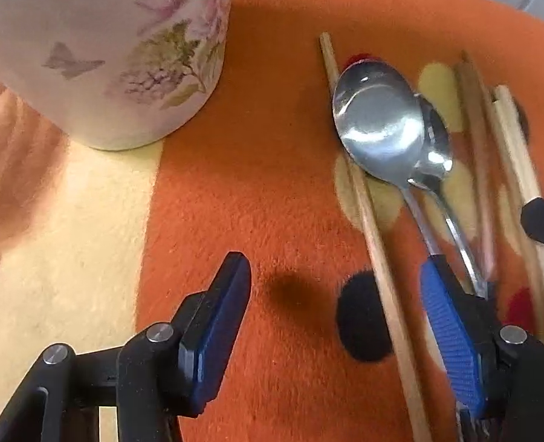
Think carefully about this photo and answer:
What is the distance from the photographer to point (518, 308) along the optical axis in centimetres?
13.8

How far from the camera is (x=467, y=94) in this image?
0.531 feet

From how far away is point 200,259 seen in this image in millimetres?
141

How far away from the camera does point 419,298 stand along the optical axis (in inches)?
5.48

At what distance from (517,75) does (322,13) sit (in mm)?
122

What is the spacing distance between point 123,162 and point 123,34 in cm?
7.6

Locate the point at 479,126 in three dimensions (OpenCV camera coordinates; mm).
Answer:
(101, -45, 158)

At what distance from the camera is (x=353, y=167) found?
0.498ft

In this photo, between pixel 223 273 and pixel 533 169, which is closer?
pixel 223 273

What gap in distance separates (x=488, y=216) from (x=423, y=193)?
0.033 meters

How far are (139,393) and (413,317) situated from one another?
109 mm

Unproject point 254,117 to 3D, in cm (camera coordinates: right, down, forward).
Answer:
(-0.8, -4.4, 15.7)

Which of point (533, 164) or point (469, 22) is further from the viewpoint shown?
point (469, 22)

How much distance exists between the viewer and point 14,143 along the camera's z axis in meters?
0.151

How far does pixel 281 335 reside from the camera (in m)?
0.135

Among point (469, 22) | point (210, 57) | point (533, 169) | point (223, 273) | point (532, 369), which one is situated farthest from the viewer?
point (469, 22)

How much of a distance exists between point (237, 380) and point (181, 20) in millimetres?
121

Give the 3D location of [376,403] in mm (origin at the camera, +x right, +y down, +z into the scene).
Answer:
(37, 72, 128)

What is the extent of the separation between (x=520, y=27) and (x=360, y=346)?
8.89 inches

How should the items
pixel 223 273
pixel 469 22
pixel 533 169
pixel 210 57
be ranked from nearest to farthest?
pixel 223 273
pixel 210 57
pixel 533 169
pixel 469 22

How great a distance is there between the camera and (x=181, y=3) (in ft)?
0.282

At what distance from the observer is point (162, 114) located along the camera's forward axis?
134 mm

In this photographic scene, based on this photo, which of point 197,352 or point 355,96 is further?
point 355,96
